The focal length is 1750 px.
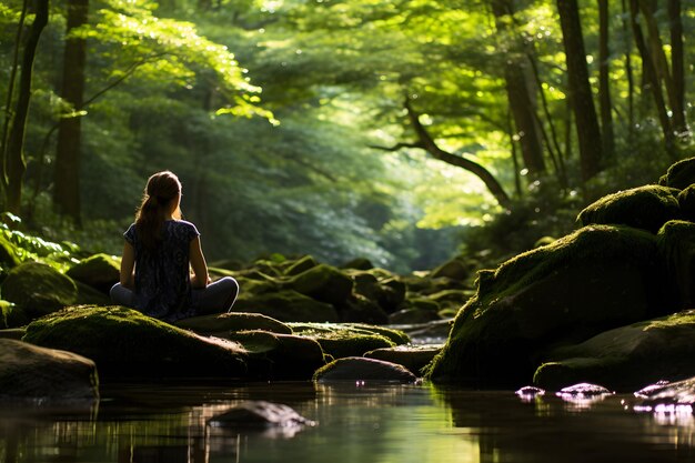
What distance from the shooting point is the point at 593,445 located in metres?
6.56

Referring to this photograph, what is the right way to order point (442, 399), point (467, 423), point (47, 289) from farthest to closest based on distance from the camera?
point (47, 289) → point (442, 399) → point (467, 423)

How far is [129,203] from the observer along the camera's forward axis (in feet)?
170

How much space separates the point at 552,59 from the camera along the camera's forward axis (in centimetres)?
4814

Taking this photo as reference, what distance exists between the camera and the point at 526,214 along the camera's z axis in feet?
131

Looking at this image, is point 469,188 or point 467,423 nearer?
point 467,423

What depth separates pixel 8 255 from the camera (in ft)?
63.1

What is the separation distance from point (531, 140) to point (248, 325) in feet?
104

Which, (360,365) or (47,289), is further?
(47,289)

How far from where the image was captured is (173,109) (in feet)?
170

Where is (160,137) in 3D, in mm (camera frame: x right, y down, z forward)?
(-6110, -3082, 57293)

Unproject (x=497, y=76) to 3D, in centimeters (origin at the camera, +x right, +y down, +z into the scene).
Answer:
(376, -389, 4389)

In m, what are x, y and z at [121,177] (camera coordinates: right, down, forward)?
(-6.41, -1.54, 49.77)

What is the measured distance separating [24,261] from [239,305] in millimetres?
4274

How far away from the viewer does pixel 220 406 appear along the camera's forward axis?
892 cm

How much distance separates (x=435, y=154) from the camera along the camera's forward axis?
50.2m

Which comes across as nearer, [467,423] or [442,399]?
[467,423]

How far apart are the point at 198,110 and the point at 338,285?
3289 cm

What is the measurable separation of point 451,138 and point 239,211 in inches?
369

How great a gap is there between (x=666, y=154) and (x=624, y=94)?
28.7 m

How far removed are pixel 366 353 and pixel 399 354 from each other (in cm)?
36

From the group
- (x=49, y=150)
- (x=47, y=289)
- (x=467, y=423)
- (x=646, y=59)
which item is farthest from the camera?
(x=49, y=150)

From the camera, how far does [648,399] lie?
29.4ft
